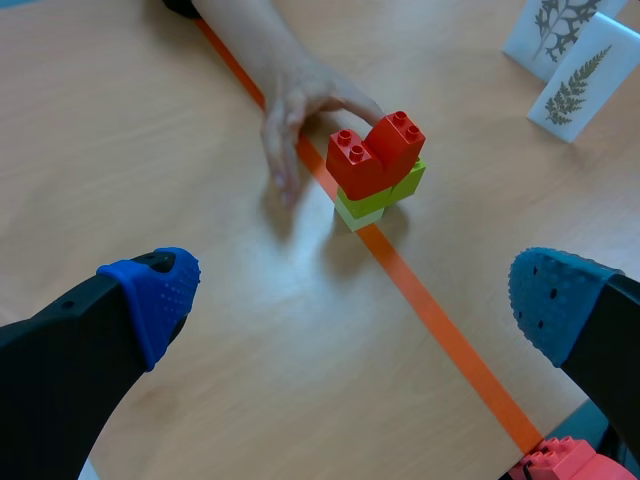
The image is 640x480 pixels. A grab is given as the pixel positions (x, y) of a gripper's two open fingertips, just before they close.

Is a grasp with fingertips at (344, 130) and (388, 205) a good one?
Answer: Yes

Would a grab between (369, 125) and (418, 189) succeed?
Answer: Yes

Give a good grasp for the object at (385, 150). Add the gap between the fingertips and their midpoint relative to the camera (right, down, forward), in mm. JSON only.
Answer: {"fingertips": [[327, 190], [424, 155]], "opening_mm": 87, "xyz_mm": [42, -58, 299]}

